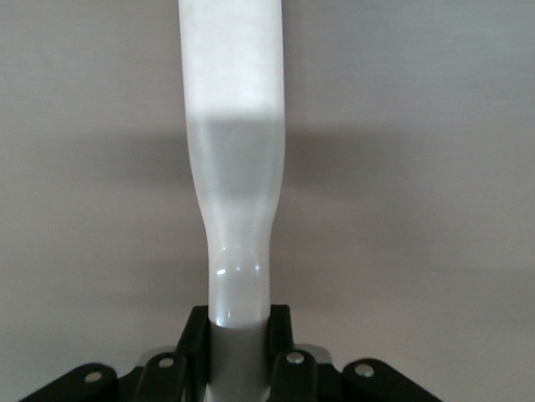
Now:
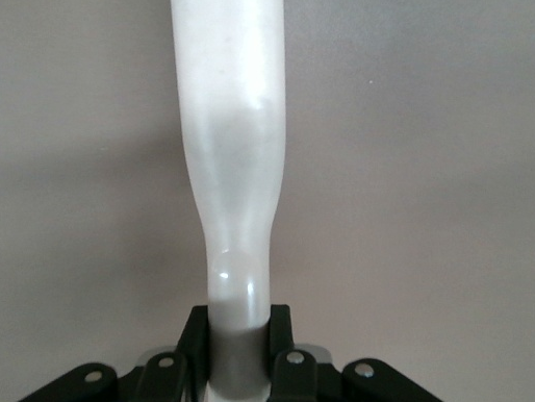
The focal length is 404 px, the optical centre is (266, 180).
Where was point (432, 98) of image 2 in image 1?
out of view
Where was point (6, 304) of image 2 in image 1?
[8, 276]
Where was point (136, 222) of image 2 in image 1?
[159, 220]
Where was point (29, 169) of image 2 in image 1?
[55, 131]
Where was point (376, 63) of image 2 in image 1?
[525, 72]
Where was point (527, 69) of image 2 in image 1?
out of view
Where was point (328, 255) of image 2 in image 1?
[392, 325]
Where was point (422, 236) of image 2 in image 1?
out of view
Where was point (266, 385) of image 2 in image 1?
moved
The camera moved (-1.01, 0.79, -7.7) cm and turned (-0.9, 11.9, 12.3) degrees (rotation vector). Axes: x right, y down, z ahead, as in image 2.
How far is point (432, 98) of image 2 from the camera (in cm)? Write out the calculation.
In image 1: out of view, so can't triangulate
Depth by eye ~ 29.6 cm
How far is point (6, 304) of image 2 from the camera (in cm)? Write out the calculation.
In image 1: (8, 276)
Lens distortion: small
Without the rotation = (8, 276) rotated by (0.9, -11.9, -12.3) degrees = (-95, 357)
Disparity in x = -95 - 6 = -101 px
Pixels from centre = -95 - 266 = -361 px
Depth = (focal length * move right - pixels from centre * move ahead) / disparity = (404 * (-1.01) - (-361) * (-7.7)) / (-101) = (-408.04 - 2779.7) / (-101) = -3187.74 / (-101) = 31.6 cm
